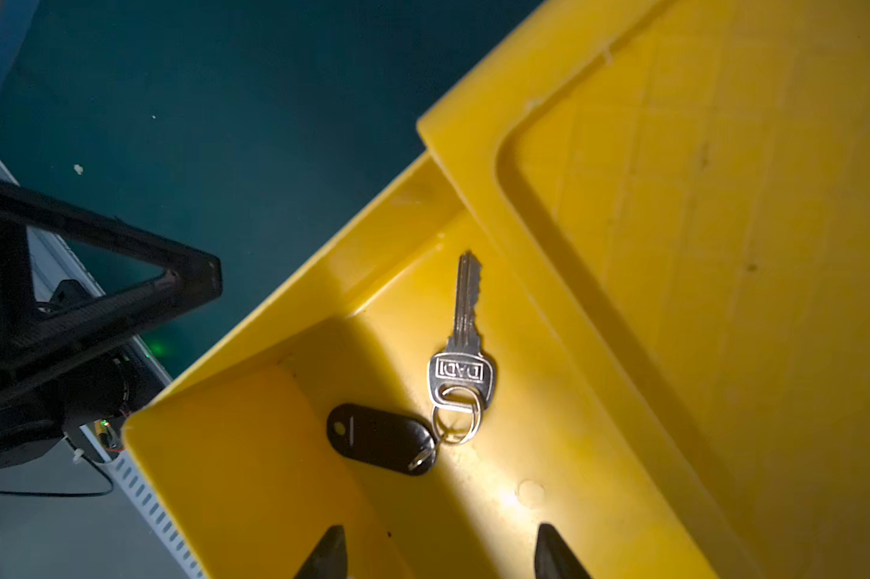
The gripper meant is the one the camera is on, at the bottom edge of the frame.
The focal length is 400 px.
What is the Euclidean distance from the gripper fingertips to the keys seen at (463,355)? (in cm) Round it. Number only. Answer: 7
